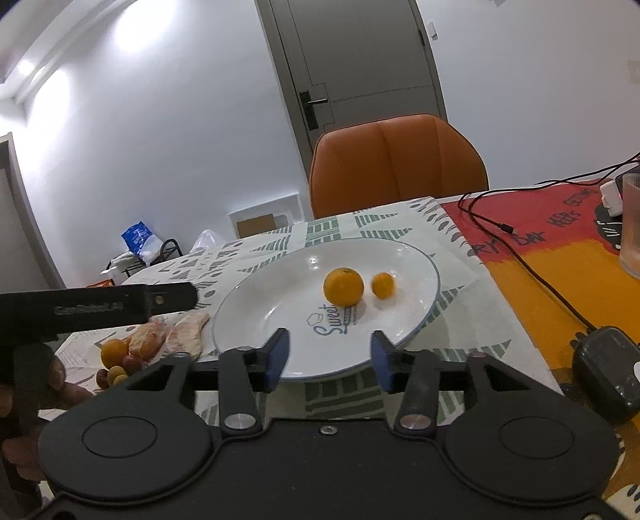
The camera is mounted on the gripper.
[request] Where in the image do you see the round white ceramic plate, and how far from the camera (in cm)?
[reply] (x=256, y=304), 30.4 centimetres
[request] Quick check: how far is the surface at (x=145, y=295) from the surface at (x=505, y=331) (cm)?
[reply] around 23.7 centimetres
[request] How far away does the surface at (x=190, y=125) sit from the point where this was shot (cm)?
[reply] around 154.2 centimetres
